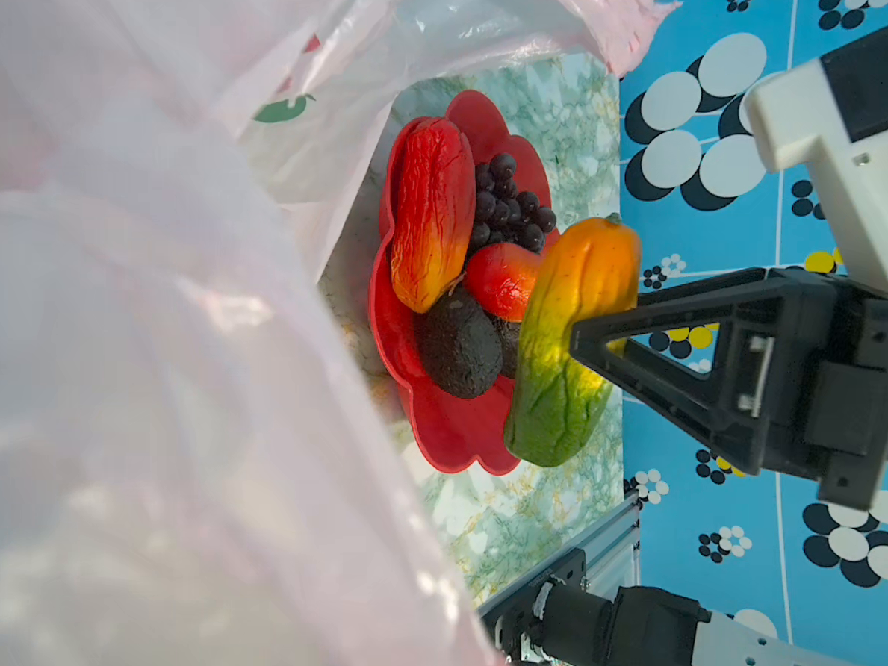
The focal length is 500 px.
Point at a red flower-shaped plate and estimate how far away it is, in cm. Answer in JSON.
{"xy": [458, 427], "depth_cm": 36.9}
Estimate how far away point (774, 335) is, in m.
0.169
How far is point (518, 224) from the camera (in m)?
0.390
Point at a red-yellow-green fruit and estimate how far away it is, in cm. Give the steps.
Position in the image: (434, 172)
Edge pixels: (395, 214), (473, 217)
Size in the image = √((473 - 395)² + (217 - 214)²) = 78 px
True size ≈ 5.1 cm
Distance = focal length × true size / size in the image = 500 × 5.1 / 78 = 32.7 cm
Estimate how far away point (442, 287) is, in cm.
33.5
